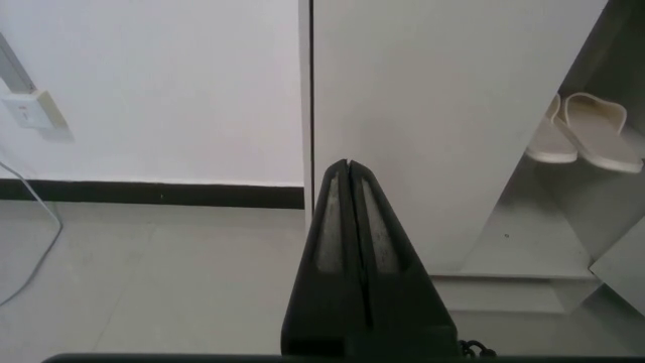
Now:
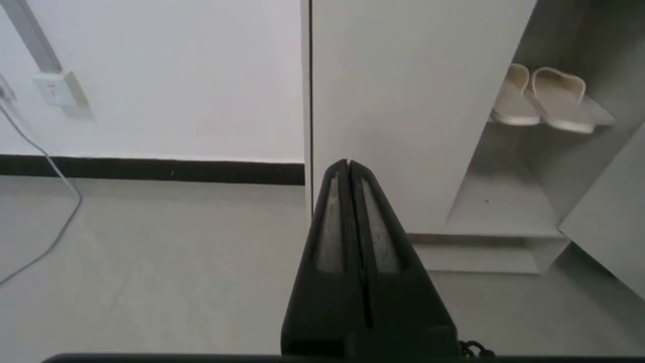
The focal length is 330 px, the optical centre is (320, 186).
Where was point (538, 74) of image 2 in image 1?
[571, 99]
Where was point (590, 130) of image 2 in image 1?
[637, 170]
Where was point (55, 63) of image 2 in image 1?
[28, 82]
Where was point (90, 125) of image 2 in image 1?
[69, 147]
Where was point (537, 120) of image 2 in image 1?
[574, 157]
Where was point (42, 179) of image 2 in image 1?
[19, 203]
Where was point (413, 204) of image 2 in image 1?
[428, 247]
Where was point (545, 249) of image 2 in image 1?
[572, 288]
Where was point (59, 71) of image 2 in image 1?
[32, 91]
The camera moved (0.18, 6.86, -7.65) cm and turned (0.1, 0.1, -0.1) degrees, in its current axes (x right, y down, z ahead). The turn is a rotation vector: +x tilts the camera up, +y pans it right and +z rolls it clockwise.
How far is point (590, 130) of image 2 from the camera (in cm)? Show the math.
Match in image 1: (637, 170)
Lens distortion: too large to triangulate
Estimated depth ≈ 51.9 cm
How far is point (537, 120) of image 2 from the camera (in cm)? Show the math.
Match in image 1: (574, 157)
Lens distortion: small
Without the rotation = (574, 157) rotated by (-0.1, -0.1, 0.1) degrees = (573, 158)
Parallax in y = 158 − 120 = 38 px
Pixels from centre = 158 − 186 = -28 px
Depth = (focal length × move down − pixels from centre × move ahead) ÷ parallax = (330 × 6.86 − (-28) × (-7.65)) ÷ 38 = (2263.8 − 214.2) ÷ 38 = 2049.6 ÷ 38 = 53.9 cm
